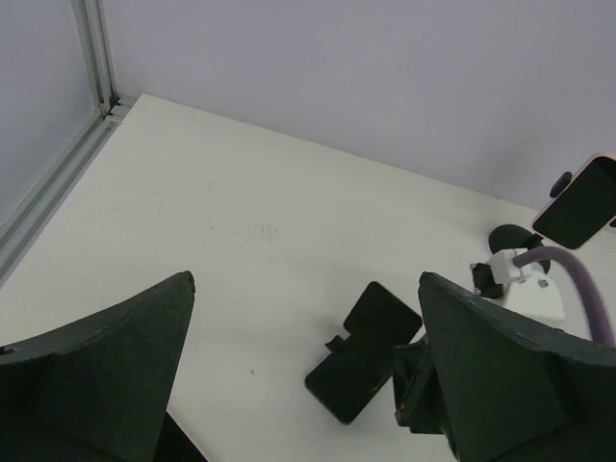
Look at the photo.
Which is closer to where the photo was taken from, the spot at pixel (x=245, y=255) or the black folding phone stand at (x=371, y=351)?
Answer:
The black folding phone stand at (x=371, y=351)
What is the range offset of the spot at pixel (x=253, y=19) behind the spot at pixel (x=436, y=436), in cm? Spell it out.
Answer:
Ten centimetres
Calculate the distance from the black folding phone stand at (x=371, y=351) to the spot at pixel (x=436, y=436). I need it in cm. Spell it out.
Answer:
Fifteen centimetres
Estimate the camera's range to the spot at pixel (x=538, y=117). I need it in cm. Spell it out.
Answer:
Sixty centimetres
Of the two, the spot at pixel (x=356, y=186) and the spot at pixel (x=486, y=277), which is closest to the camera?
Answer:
The spot at pixel (x=486, y=277)
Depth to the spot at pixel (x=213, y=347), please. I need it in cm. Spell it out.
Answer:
Forty-three centimetres
